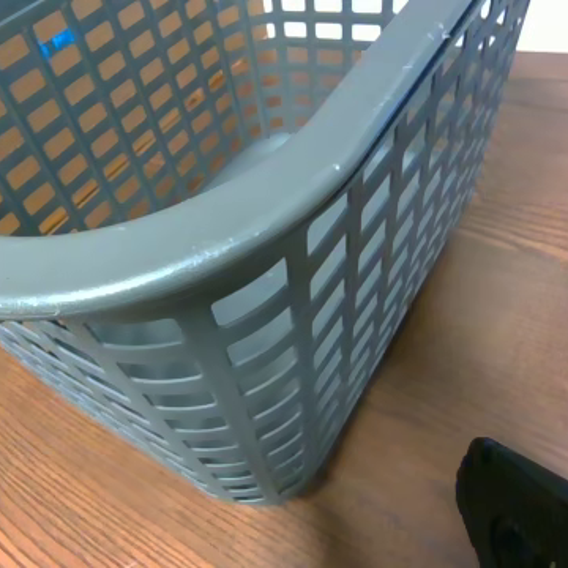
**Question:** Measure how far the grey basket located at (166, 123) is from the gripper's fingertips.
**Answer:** 0.406 m

